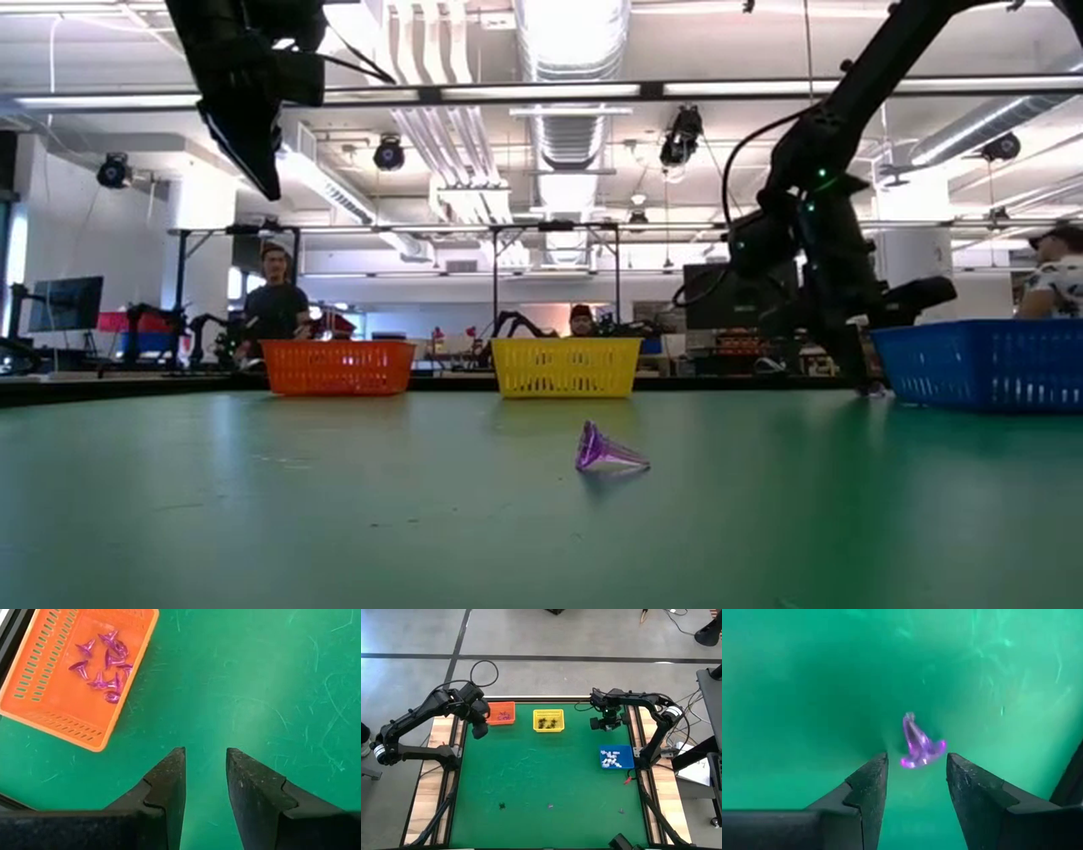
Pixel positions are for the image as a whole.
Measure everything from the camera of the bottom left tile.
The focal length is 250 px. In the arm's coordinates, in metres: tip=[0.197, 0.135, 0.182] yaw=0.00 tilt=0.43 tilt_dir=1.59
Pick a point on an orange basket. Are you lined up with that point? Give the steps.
Orange basket: at (35, 704)
Spot straight below the gripper: (195, 743)
Error right in the picture: about -0.179 m
Error up in the picture: about 0.044 m
Picture right, in the arm's axes = (cos(yaw), sin(yaw)) = (cos(0.00), sin(0.00)) = (1.000, 0.000)
Picture up, in the arm's axes = (-sin(yaw), cos(yaw)) = (0.000, 1.000)
Move = error right * picture right + error up * picture up = -0.179 * (1.000, 0.000) + 0.044 * (0.000, 1.000) = (-0.179, 0.044) m
Target = tip + move = (0.197, 0.135) + (-0.179, 0.044) = (0.018, 0.179) m
Length of the move = sqrt((-0.179)^2 + 0.044^2) = 0.184 m
Lined up (within 0.02 m)? 0.184 >= 0.02, so no
